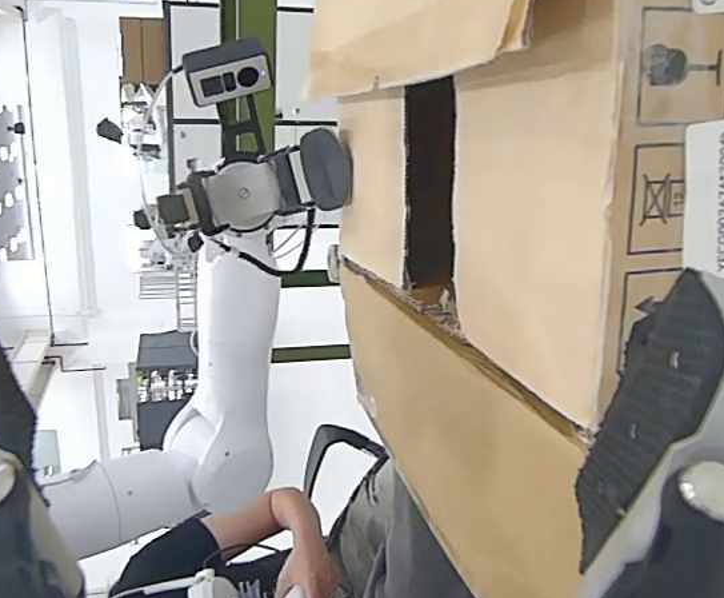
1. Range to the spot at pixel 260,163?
48.2 cm
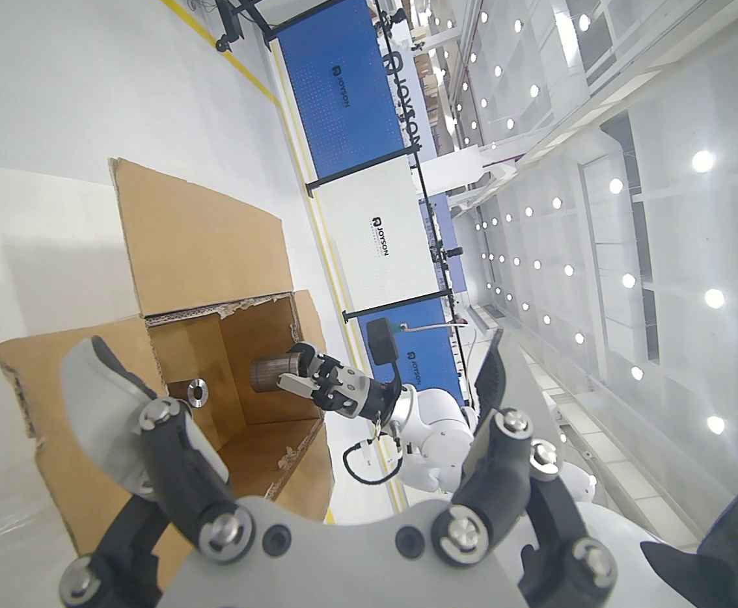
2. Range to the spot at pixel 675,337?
430.0 cm
